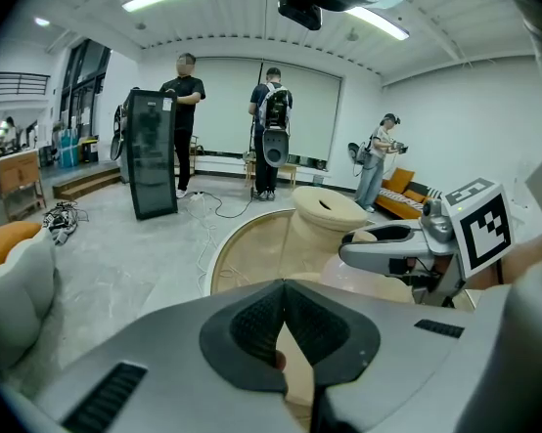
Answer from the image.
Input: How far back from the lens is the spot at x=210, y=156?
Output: 305.5 cm
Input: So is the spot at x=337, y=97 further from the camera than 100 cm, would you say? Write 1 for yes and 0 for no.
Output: 1
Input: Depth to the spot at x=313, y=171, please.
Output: 318.0 cm
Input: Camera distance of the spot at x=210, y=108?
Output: 276.6 cm
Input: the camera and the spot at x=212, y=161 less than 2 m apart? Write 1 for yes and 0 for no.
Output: 0
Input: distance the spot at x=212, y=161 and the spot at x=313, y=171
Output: 229.4 cm
